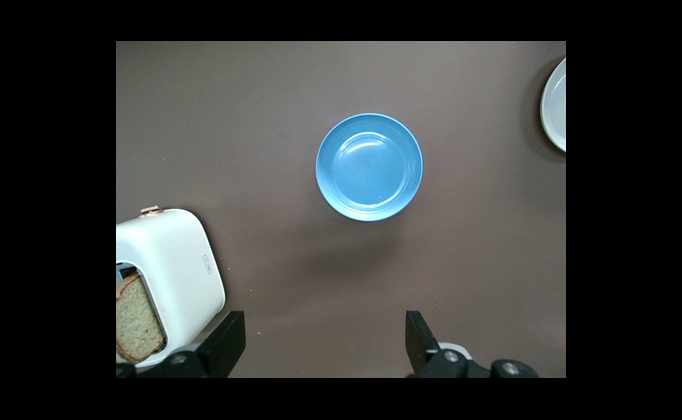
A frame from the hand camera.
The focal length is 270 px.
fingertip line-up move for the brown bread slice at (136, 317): 0.278 meters left; 0.103 meters down
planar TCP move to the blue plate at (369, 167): 0.059 meters right; 0.117 meters up
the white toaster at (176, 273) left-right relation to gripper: Left
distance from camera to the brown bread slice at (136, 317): 0.376 meters
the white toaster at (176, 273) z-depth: 0.428 meters
